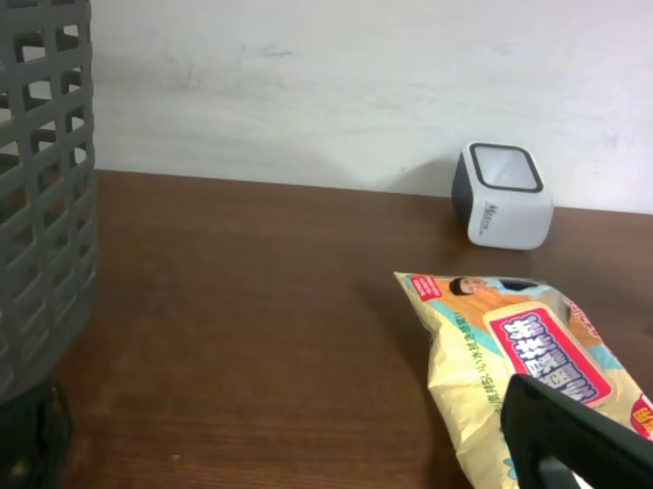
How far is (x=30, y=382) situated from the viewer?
0.849ft

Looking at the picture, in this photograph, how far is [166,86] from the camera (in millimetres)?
566

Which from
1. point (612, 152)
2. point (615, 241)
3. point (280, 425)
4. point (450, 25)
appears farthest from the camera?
point (612, 152)

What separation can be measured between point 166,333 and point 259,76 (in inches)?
14.34

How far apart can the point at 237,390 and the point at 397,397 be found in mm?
115

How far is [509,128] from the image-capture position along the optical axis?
60.8cm

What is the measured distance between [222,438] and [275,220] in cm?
29.8

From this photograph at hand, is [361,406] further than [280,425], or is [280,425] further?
[361,406]

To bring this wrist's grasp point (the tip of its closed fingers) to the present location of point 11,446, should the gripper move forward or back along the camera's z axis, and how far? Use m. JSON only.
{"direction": "back", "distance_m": 0.023}

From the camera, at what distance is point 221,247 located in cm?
46.6

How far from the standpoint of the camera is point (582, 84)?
1.914 ft

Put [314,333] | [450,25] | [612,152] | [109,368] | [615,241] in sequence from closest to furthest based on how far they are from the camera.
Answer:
[109,368] → [314,333] → [450,25] → [615,241] → [612,152]

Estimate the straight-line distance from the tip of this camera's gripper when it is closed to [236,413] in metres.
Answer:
0.218

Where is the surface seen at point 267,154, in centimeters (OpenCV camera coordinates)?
(-8.4, -12.7, 61.5)

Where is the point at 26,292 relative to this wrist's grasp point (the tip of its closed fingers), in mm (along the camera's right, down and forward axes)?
(-159, -7, 139)

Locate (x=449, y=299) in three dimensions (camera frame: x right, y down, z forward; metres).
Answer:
(0.092, 0.042, 0.342)

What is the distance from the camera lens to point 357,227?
0.539m

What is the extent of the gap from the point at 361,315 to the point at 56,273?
244mm

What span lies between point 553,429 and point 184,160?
23.92 inches

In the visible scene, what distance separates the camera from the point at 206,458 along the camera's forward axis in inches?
10.27

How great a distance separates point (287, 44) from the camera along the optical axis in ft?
1.796

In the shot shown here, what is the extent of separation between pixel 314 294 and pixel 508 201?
24.7 centimetres

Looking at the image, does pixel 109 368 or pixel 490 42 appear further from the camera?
pixel 490 42

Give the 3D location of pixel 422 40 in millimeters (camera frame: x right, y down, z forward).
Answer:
(116, -251, 551)

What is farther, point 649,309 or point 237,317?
point 649,309

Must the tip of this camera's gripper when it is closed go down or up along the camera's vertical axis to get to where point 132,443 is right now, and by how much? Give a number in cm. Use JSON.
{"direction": "down", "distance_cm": 8.9}

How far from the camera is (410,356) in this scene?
35.9 cm
